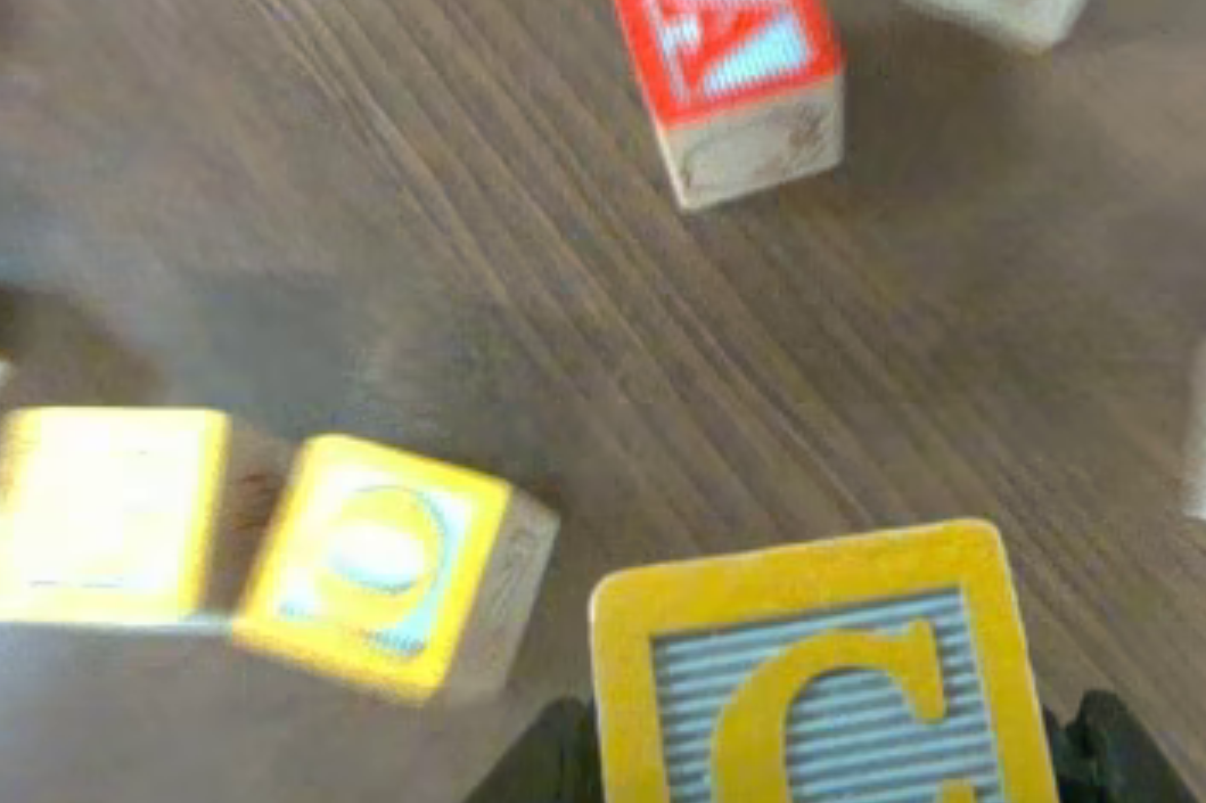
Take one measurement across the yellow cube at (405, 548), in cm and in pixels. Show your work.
Real span ≈ 3.1 cm
Edge pixels: (359, 684), (436, 461)
Span in the image = √((436 − 359)² + (684 − 461)²) = 236 px
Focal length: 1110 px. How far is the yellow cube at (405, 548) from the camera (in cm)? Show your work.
Depth = focal length × real span ÷ span in the image = 1110 × 3.1 ÷ 236 = 14.6 cm
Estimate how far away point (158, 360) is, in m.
0.197
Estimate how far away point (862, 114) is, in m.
0.203
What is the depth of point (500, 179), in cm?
20.4
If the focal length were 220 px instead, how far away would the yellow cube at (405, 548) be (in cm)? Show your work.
Depth = focal length × real span ÷ span in the image = 220 × 3.1 ÷ 236 = 2.9 cm
